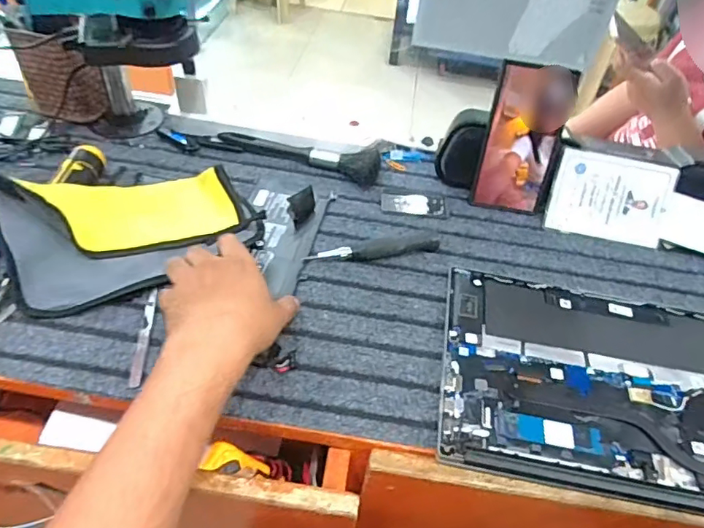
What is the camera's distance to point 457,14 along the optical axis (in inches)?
23.89

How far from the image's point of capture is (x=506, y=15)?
0.603 meters

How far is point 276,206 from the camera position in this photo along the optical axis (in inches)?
23.44

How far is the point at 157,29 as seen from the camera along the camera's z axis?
0.574 metres

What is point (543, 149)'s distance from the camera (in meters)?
0.596

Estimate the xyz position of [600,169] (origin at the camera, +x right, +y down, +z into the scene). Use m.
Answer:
(0.289, -0.109, 0.602)

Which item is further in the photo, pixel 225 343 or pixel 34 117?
pixel 34 117

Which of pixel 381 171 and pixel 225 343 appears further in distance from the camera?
pixel 381 171

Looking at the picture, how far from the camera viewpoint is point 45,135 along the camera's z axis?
65.2 centimetres

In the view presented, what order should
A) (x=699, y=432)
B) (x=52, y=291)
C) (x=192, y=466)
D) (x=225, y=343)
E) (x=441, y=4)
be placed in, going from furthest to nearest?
(x=441, y=4) > (x=52, y=291) > (x=699, y=432) > (x=225, y=343) > (x=192, y=466)

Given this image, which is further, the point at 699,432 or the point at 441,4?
the point at 441,4

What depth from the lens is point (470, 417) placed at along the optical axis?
41.2cm

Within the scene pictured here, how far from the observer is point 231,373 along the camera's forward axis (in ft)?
1.126

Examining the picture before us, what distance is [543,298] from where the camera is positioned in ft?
1.704

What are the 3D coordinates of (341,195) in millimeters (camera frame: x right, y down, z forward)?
(-12, -80, 623)

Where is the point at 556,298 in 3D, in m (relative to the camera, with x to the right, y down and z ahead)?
(0.208, 0.035, 0.521)

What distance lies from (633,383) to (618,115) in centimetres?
72.0

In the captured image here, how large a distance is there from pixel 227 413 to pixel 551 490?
0.857 ft

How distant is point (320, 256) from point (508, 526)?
322 millimetres

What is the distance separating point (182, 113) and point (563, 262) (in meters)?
0.493

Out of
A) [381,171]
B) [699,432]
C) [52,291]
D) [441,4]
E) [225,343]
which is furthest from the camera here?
[381,171]

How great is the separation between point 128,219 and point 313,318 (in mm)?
214

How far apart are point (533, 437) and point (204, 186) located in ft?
1.391
